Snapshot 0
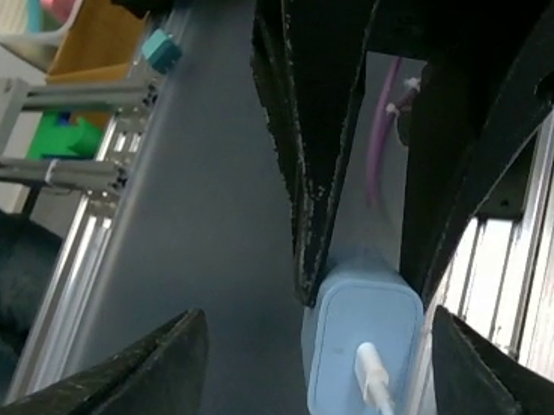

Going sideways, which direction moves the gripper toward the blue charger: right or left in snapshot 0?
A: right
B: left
A
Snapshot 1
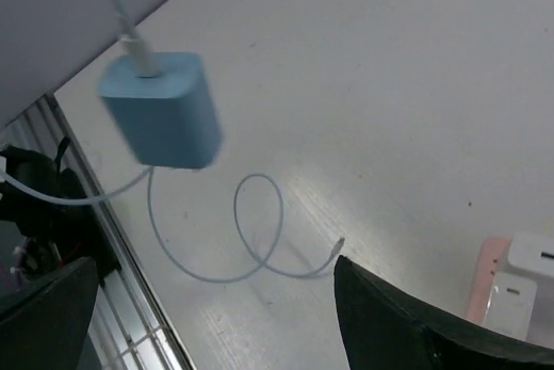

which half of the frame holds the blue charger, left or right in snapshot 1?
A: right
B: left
B
